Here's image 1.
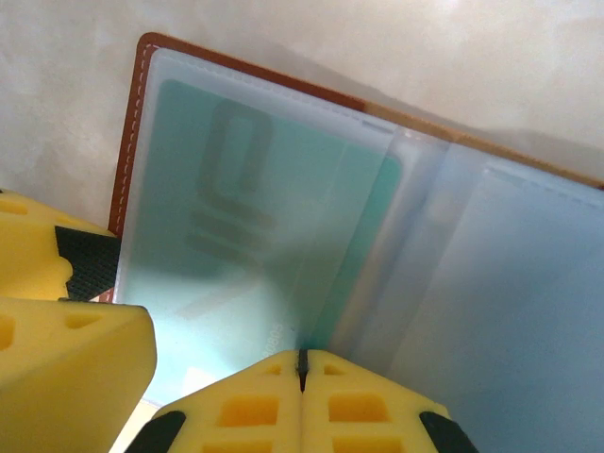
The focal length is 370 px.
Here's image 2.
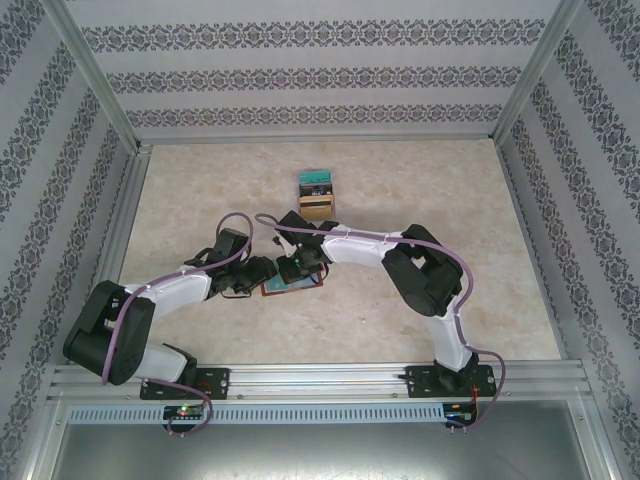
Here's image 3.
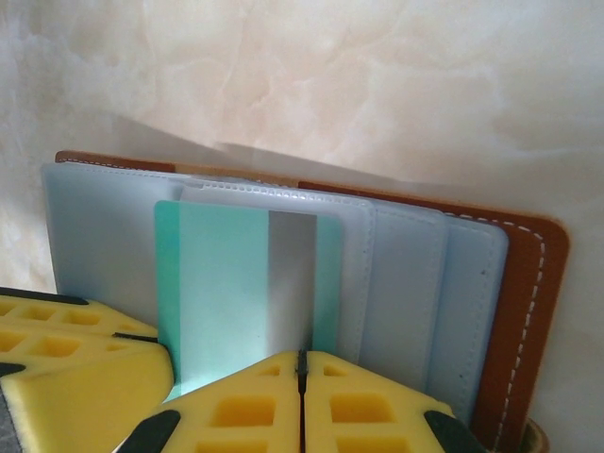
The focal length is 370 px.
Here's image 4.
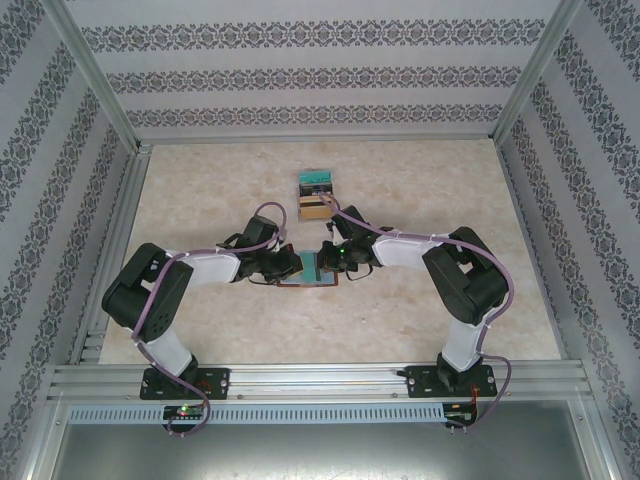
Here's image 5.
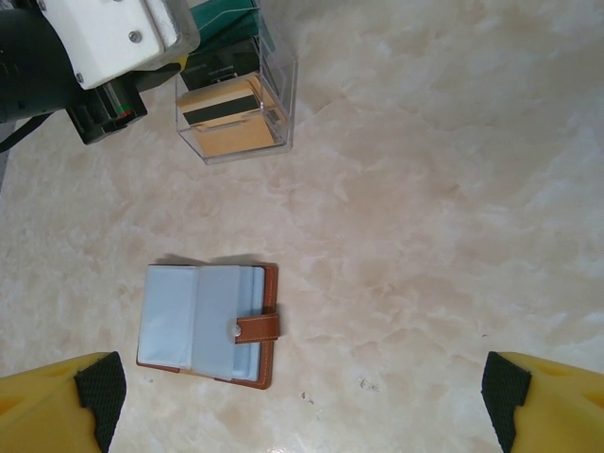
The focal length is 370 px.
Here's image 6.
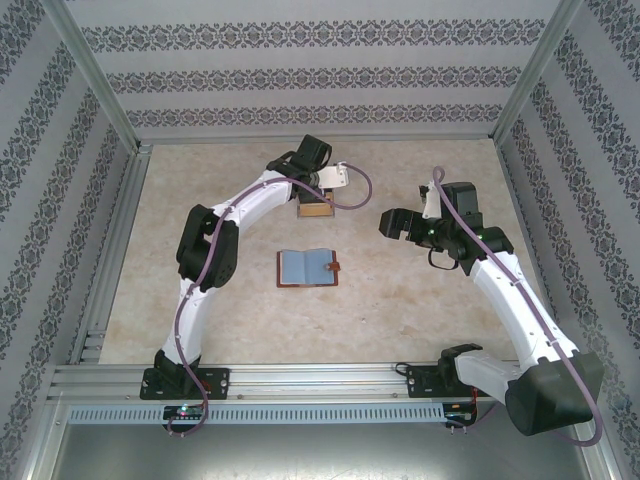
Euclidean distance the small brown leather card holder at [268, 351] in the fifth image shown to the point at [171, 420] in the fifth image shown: 13.4 cm
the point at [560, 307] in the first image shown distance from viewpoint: 6.6 cm
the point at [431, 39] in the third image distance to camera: 7.3 cm
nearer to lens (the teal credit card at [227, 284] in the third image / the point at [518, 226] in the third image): the point at [518, 226] in the third image
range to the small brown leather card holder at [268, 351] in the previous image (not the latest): 31.0 cm
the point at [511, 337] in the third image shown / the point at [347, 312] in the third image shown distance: 3.3 cm
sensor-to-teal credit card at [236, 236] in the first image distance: 8.4 cm
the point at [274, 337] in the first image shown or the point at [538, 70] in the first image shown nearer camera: the point at [538, 70] in the first image shown
